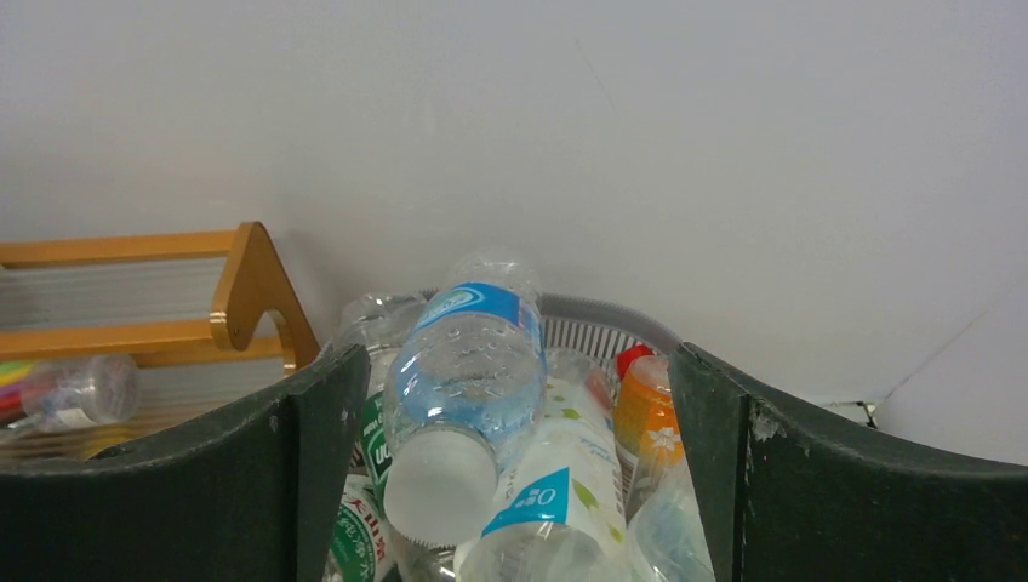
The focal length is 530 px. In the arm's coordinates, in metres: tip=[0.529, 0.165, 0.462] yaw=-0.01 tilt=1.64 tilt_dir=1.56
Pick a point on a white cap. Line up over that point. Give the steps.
White cap: at (440, 484)
Where the gripper would land: (517, 436)
Offset right in the image ≈ -0.022 m
Offset up in the image ≈ -0.028 m
Image right, in the arm's axes = (cos(yaw), sin(yaw)) = (cos(-0.01), sin(-0.01)) = (1.000, -0.010)
Image up, in the arm's axes = (-sin(yaw), cos(yaw)) = (0.010, 1.000)
Move = offset right · image right + offset up · image up = -0.022 · (1.000, -0.010) + (-0.028) · (0.010, 1.000) = (-0.022, -0.028) m
New position = tip + move = (0.529, 0.165) + (-0.022, -0.028) = (0.507, 0.137) m
Length of the move = √((-0.022)² + (-0.028)²) = 0.036 m
Lined up already (within 0.02 m)? 0.036 ≥ 0.02, so no
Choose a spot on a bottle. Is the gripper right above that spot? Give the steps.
Bottle: at (462, 399)
Where the gripper would land: (517, 436)
Offset right in the image ≈ -0.019 m
Offset up in the image ≈ 0.007 m
Image right, in the arm's axes = (cos(yaw), sin(yaw)) = (cos(-0.01), sin(-0.01)) = (1.000, -0.010)
Image up, in the arm's axes = (-sin(yaw), cos(yaw)) = (0.010, 1.000)
Move = offset right · image right + offset up · image up = -0.019 · (1.000, -0.010) + 0.007 · (0.010, 1.000) = (-0.019, 0.007) m
New position = tip + move = (0.529, 0.165) + (-0.019, 0.007) = (0.510, 0.172) m
Length of the move = √((-0.019)² + 0.007²) = 0.02025 m
Lined up (within 0.02 m)? 0.02025 ≥ 0.02, so no
